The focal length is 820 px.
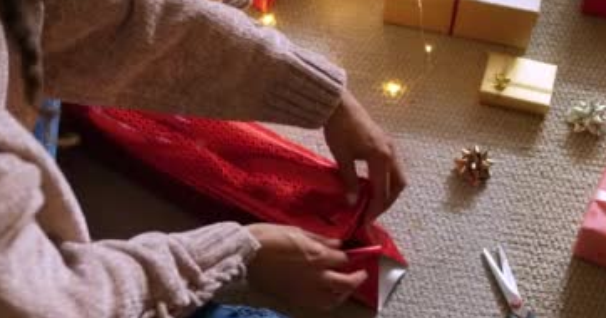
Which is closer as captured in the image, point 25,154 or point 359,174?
point 25,154

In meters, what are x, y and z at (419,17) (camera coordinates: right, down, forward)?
(0.16, -0.20, 1.15)

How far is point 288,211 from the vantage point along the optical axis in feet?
3.11

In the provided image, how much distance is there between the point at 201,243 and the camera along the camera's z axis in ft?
2.47

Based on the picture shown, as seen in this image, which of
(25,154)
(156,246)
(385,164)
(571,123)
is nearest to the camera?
(25,154)

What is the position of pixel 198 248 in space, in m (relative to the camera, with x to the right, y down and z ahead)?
(-0.10, 0.08, 0.75)

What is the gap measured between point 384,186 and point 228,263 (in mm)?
220

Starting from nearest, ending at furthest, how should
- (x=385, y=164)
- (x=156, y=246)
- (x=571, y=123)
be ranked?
1. (x=156, y=246)
2. (x=385, y=164)
3. (x=571, y=123)

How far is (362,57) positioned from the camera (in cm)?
115

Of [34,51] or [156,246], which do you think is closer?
[34,51]

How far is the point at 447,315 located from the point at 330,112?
0.28m

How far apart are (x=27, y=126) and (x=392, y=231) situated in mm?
458

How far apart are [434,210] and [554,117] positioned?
0.72 ft

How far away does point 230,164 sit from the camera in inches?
38.2

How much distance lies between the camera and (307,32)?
1178 mm

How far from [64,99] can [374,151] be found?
32cm

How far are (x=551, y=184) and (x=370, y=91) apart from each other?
10.5 inches

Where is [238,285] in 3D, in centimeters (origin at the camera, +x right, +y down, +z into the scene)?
(-8, 15, 96)

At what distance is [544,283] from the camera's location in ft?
3.16

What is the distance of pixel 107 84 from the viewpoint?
81 centimetres

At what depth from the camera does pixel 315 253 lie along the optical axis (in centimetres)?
87

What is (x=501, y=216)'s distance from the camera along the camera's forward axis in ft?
3.31

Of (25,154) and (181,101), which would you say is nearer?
(25,154)
